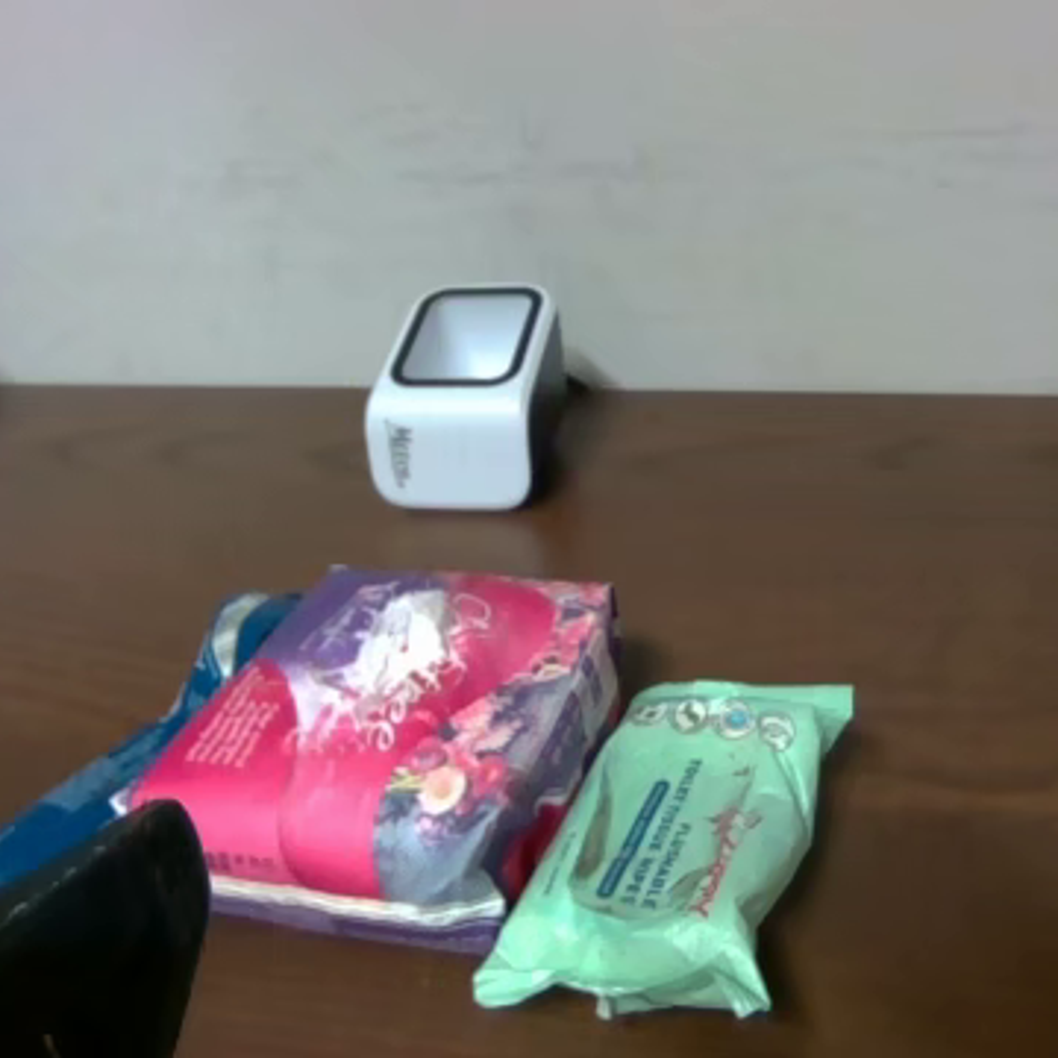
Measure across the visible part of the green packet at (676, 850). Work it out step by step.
Actual size ≈ 6.6 cm
Opposite edges: (566, 819), (786, 882)
Size in the image = sqrt((786 - 566)^2 + (882 - 819)^2) = 229 px
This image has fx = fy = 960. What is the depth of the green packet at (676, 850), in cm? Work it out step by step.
Depth = focal length * actual size / size in the image = 960 * 6.6 / 229 = 27.7 cm
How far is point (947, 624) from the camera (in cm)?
39.5
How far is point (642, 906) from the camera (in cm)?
24.9
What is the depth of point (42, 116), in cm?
60.2
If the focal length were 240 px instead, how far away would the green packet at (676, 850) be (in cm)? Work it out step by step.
Depth = focal length * actual size / size in the image = 240 * 6.6 / 229 = 6.9 cm
